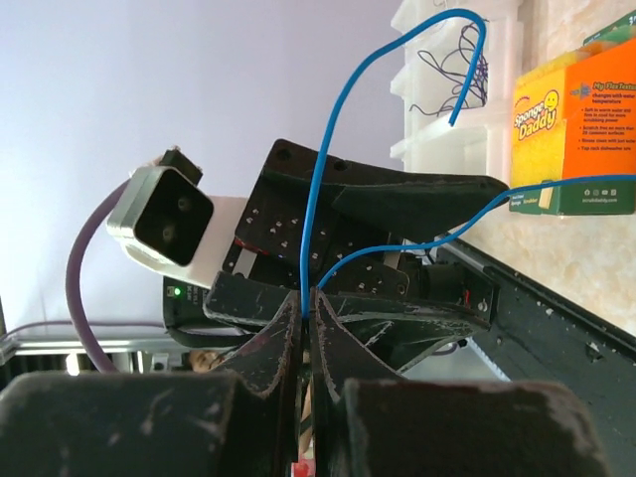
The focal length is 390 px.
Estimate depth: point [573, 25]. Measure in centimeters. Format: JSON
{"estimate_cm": 37.3}
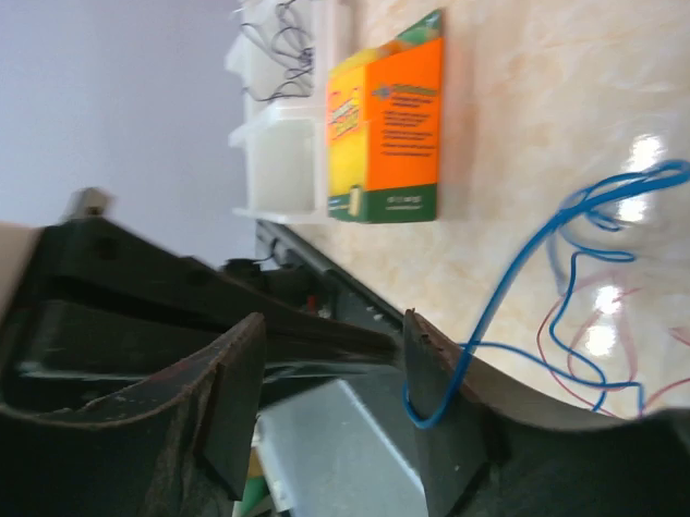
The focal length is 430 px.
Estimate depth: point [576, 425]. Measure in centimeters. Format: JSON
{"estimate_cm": 5.6}
